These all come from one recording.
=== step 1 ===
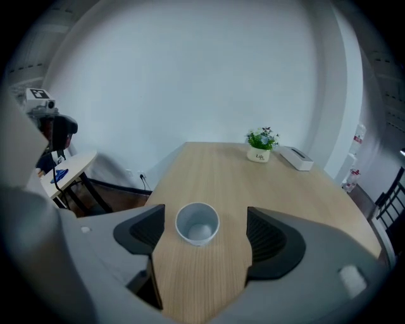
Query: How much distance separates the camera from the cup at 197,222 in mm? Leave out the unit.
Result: 212
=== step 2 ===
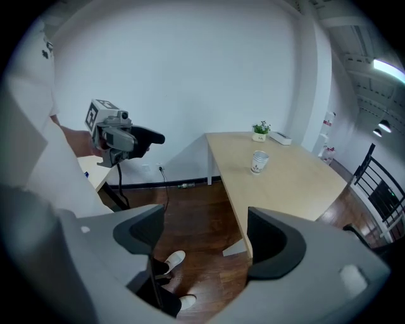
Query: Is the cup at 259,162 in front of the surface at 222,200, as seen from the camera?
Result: Yes
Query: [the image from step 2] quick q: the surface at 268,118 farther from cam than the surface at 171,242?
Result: Yes
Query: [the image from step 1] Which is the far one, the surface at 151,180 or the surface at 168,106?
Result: surface at 151,180
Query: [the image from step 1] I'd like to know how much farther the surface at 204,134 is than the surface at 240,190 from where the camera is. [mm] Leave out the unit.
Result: 386
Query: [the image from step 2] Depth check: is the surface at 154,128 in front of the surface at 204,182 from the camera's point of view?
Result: Yes
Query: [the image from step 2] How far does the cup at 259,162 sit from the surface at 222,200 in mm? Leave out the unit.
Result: 898
